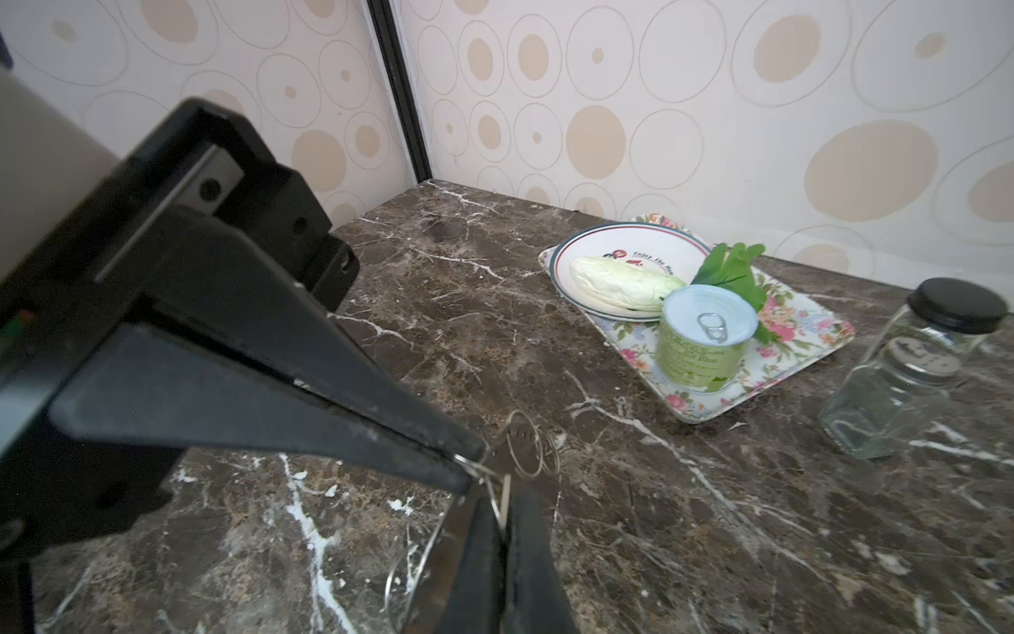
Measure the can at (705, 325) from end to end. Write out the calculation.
Physical size ≈ 9.3 cm
Endpoints: (679, 385), (722, 288)
Size in pixels = √((722 − 679)² + (385 − 288)²) = 106 px
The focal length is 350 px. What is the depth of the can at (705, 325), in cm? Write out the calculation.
Distance from the camera = focal length × physical size ÷ size in pixels = 350 × 9.3 ÷ 106 = 30.7 cm
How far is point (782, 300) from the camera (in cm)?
39.6
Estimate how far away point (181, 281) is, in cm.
7.4
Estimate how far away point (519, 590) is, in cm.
6.4
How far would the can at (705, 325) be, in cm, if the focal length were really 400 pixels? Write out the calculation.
Distance from the camera = focal length × physical size ÷ size in pixels = 400 × 9.3 ÷ 106 = 35.1 cm
